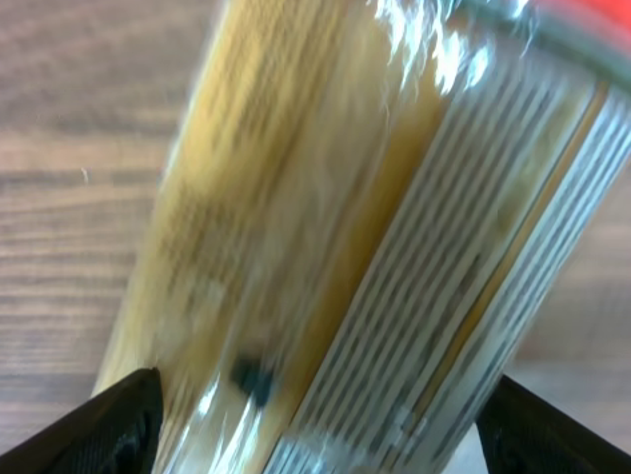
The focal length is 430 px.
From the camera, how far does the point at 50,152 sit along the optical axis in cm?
11.8

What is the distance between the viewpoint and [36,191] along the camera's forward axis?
0.397 feet

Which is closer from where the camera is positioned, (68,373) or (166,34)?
(166,34)

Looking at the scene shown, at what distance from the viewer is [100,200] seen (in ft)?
0.389

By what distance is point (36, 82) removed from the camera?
115 millimetres

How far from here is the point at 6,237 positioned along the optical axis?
0.126 metres

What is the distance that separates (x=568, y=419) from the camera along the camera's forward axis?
69 millimetres

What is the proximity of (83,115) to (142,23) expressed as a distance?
0.094ft

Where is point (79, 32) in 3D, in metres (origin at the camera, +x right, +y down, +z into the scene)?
(-0.060, -0.052, 0.110)

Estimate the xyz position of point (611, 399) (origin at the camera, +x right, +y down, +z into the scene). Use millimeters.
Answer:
(74, 41, 106)

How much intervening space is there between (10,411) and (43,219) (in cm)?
6.5

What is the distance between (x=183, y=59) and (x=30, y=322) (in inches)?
3.55

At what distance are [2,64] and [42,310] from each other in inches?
2.71

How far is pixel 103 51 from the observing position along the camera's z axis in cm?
11.0

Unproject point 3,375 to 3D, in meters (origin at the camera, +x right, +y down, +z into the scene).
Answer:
(-0.097, 0.043, 0.135)

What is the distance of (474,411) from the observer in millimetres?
88

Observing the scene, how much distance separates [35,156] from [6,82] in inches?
0.82

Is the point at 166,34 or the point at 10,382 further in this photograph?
the point at 10,382

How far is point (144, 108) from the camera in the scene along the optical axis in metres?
0.111

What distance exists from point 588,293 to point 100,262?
0.420 feet

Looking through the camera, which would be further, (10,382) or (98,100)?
(10,382)
